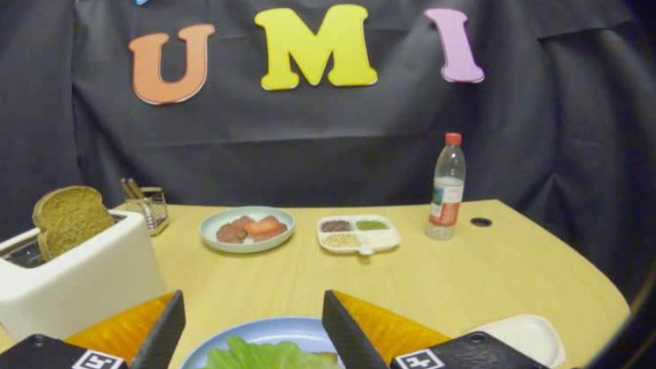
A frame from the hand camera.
Operator: Which of these is closer to the viewer: the plastic bottle at (x=446, y=188) or the wooden table at (x=464, y=272)?
Robot: The nearer one is the wooden table.
Operator: Guess how far the spot at (x=311, y=198) is from the lens. (Unit: cm)
Robot: Somewhere near 89.1 centimetres.
Operator: The blue plate at (x=278, y=331) is how far from the camera, in cm?
Robot: The depth is 28.5 centimetres.
Operator: Based on this photo, what's the distance between the blue plate at (x=278, y=331) and the plastic bottle at (x=446, y=188), in cm?
Robot: Roughly 42.2 centimetres.
Operator: whether the white toaster at (x=65, y=285) is farther from the viewer than the divided white dish at (x=358, y=233)
Answer yes or no.
Robot: No
